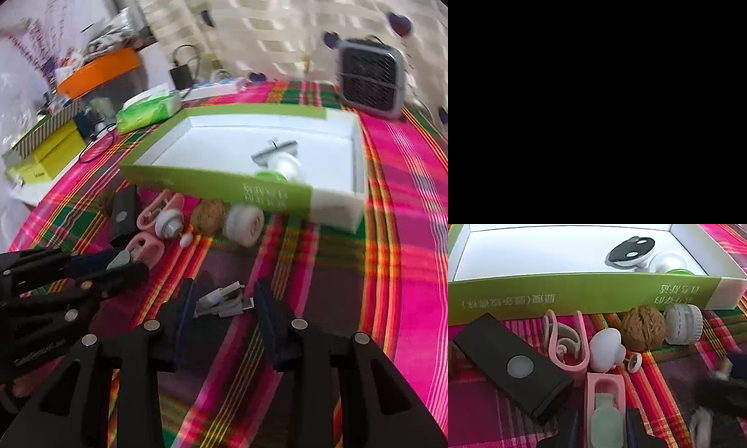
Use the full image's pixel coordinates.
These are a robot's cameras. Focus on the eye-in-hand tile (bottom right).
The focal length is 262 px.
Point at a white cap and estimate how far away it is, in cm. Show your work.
Pixel: (683, 324)
Edge pixels: (683, 303), (683, 345)
Size in pixels = 345 - 303 = 42 px
Real size ≈ 2.7 cm
Depth = focal length · real size / size in pixels = 262 · 2.7 / 42 = 16.8 cm
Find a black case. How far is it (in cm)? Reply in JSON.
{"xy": [511, 365], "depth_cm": 12.0}
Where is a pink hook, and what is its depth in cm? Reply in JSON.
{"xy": [566, 344], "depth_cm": 14.5}
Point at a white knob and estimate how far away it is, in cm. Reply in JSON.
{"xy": [666, 262], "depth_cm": 19.4}
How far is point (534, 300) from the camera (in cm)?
15.8
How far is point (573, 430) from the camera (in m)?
0.101
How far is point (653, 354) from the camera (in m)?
0.167
